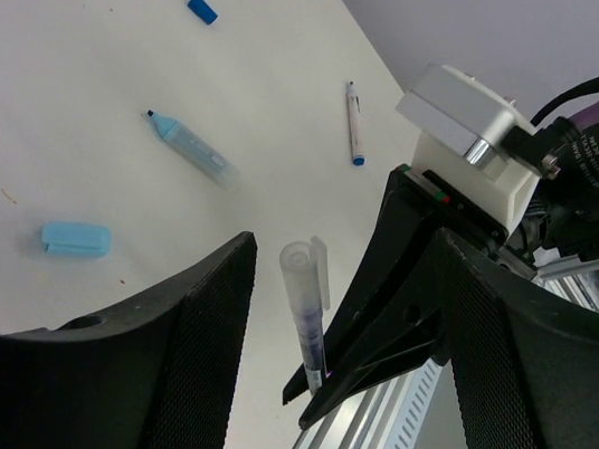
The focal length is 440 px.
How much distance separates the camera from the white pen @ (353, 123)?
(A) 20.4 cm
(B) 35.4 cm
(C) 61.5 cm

(C)

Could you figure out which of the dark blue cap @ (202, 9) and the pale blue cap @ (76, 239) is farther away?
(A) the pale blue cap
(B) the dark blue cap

(B)

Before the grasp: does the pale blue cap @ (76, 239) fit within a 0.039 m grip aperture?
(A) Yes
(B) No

(A)

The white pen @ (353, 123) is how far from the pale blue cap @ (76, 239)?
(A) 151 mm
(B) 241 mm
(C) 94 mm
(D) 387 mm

(D)

